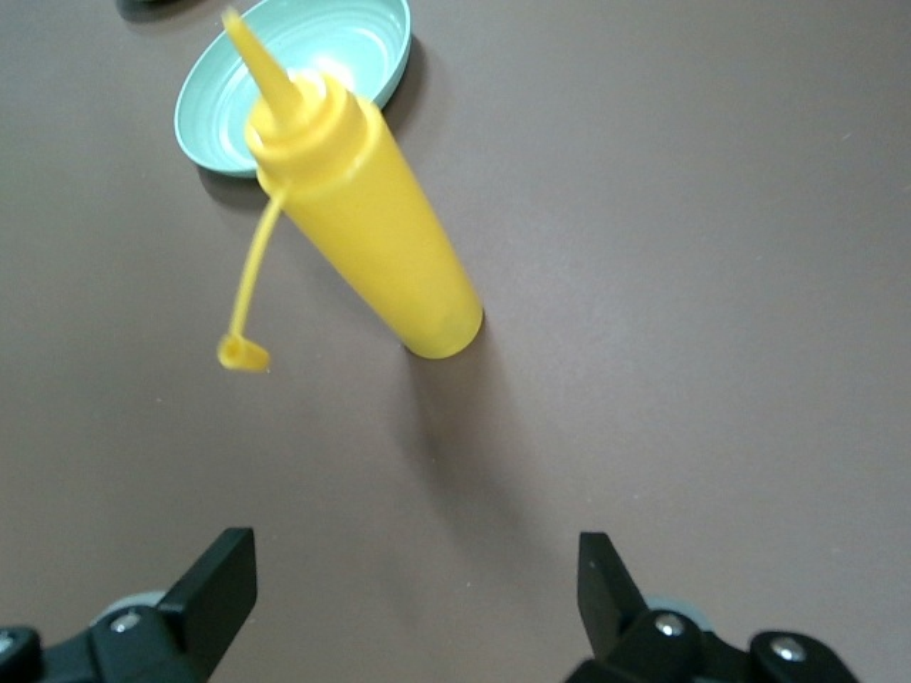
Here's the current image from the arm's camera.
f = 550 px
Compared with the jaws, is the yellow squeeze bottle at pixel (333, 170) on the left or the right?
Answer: left
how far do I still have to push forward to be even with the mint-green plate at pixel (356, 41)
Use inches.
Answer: 11.5
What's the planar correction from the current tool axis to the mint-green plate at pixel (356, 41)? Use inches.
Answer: left 2.6, up 10.3
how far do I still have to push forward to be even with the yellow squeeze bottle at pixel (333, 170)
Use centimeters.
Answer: 2.1
